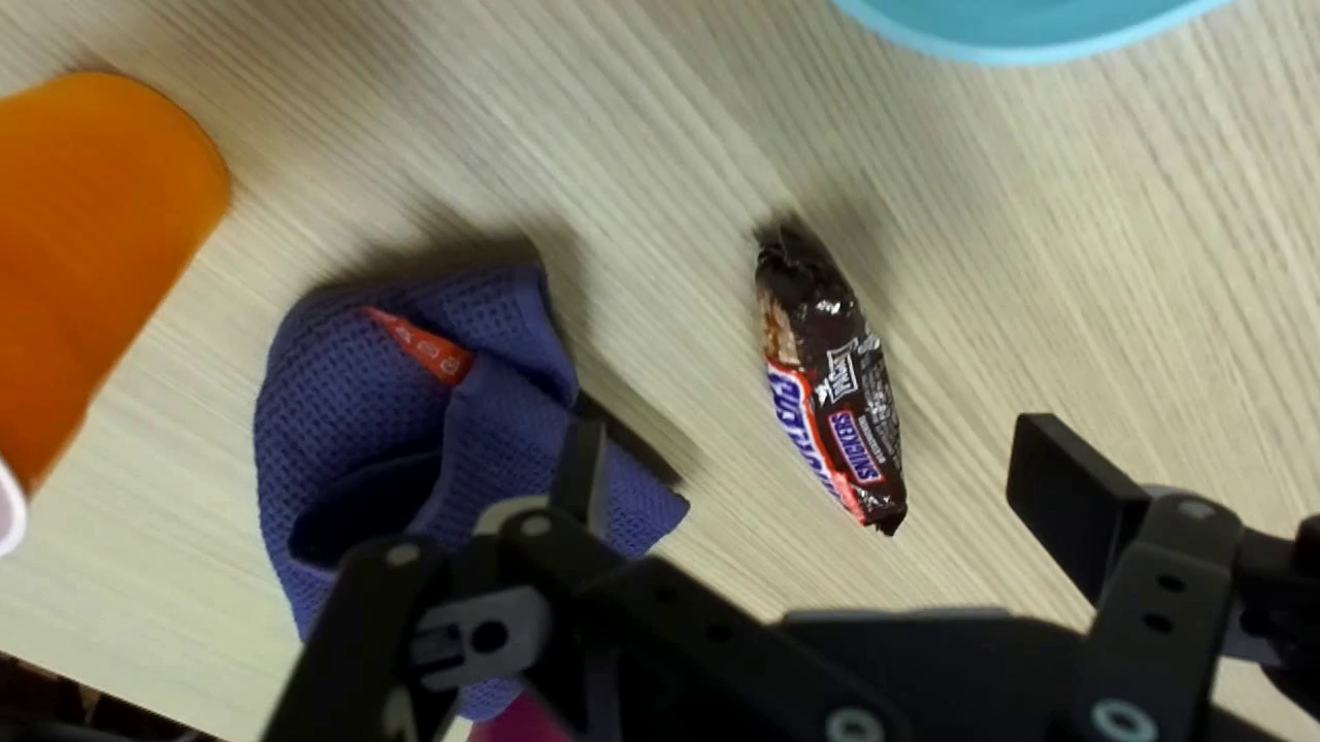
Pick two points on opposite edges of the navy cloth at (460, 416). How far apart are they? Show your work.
Actual span ≈ 11.6 cm
Edge pixels: (257, 482), (576, 379)
Span in the image = √((576 − 257)² + (482 − 379)²) = 335 px
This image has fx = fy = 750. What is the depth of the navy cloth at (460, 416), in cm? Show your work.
Distance from the camera = focal length × actual span / span in the image = 750 × 11.6 / 335 = 26.0 cm
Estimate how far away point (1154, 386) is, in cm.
26.4
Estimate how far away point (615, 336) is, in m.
0.272
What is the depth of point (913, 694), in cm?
8.1
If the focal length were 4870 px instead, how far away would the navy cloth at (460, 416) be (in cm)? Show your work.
Distance from the camera = focal length × actual span / span in the image = 4870 × 11.6 / 335 = 168.6 cm
